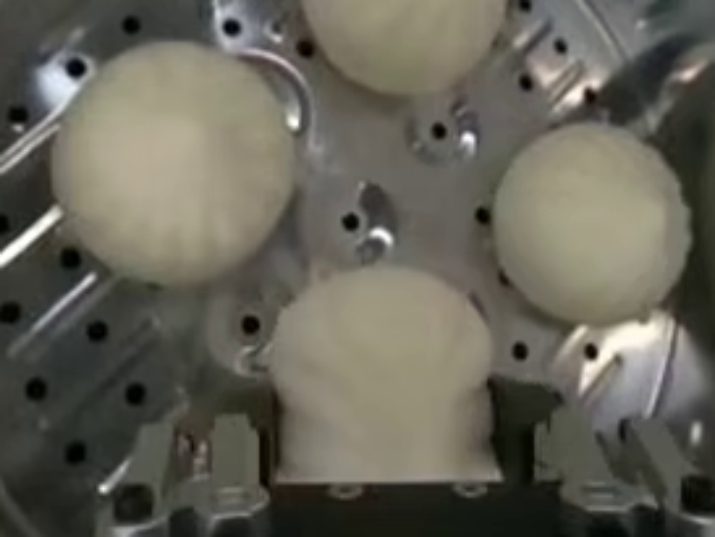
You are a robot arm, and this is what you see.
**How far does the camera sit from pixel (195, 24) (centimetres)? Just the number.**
29.9

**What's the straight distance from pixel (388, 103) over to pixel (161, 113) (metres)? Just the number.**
0.101

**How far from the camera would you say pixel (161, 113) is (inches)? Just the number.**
9.6

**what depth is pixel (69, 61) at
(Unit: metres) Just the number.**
0.283

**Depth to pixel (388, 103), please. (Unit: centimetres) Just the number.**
31.7

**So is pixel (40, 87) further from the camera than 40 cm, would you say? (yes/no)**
No

